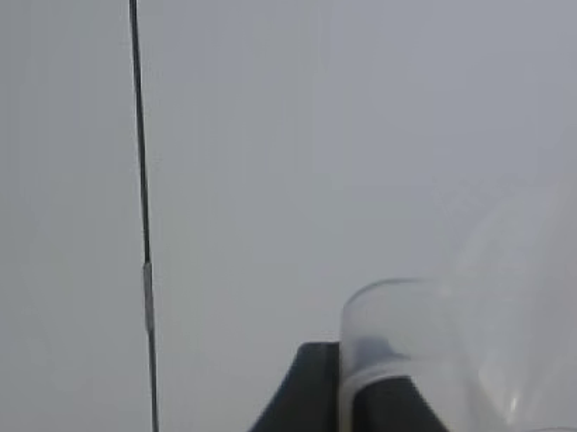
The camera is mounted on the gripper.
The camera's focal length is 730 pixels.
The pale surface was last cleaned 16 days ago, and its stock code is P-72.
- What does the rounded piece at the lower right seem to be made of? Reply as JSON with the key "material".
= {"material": "clear plastic"}
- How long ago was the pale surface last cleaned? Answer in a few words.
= 16 days ago
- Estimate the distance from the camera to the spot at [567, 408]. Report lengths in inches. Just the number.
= 19.3
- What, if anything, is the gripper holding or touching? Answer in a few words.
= Nothing clearly visible
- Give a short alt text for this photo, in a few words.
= Clear curved pieces against a pale grey surface
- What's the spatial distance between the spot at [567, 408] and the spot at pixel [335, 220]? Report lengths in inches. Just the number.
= 8.5
